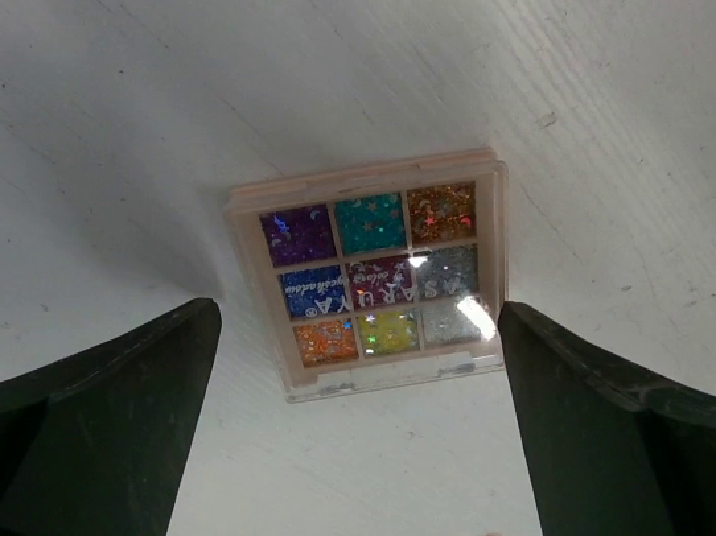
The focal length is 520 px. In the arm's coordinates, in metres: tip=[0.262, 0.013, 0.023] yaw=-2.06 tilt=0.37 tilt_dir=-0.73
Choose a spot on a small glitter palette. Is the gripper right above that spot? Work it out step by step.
Small glitter palette: at (374, 272)
Spot straight below the gripper: (356, 302)
Gap right in the image: about 0.006 m
Gap up in the image: about 0.011 m
Image right, in the arm's axes = (cos(yaw), sin(yaw)) = (cos(-2.06), sin(-2.06)) = (-0.470, -0.883)
Image up, in the arm's axes = (-sin(yaw), cos(yaw)) = (0.883, -0.470)
Move = gap right * image right + gap up * image up = 0.006 * (-0.470, -0.883) + 0.011 * (0.883, -0.470) = (0.007, -0.010) m
New position = tip + move = (0.262, 0.013) + (0.007, -0.010) = (0.269, 0.003) m
Length of the move = sqrt(0.007^2 + (-0.010)^2) = 0.012 m
Lined up (within 0.02 m)? 0.012 < 0.02, so yes
